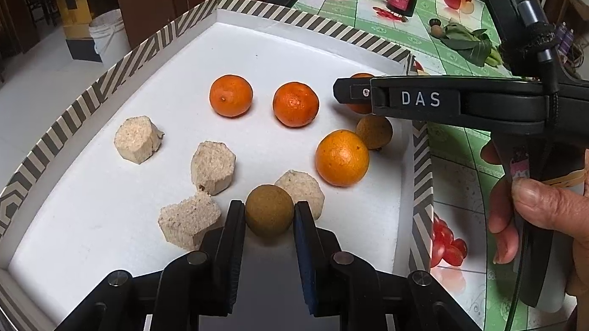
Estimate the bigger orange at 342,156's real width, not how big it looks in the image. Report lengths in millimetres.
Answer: around 33 mm
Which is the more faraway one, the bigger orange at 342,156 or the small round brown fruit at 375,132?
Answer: the small round brown fruit
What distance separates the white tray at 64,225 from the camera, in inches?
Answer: around 4.8 in
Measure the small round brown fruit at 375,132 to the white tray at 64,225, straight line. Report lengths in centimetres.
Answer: around 21.6 cm
